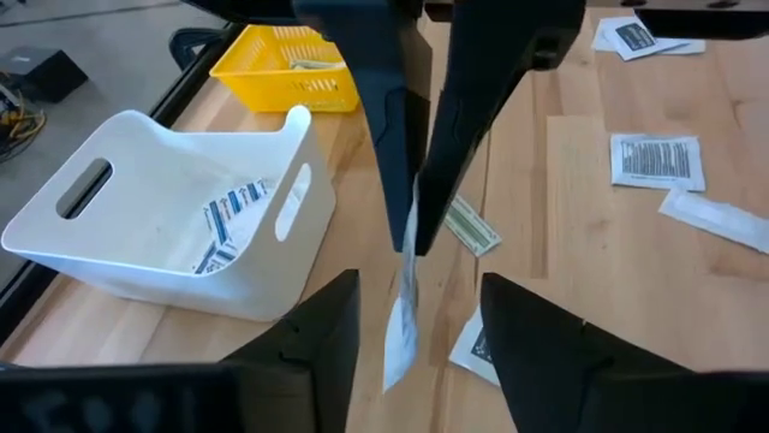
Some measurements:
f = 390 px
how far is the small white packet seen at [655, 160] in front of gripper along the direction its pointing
around 17.9 centimetres
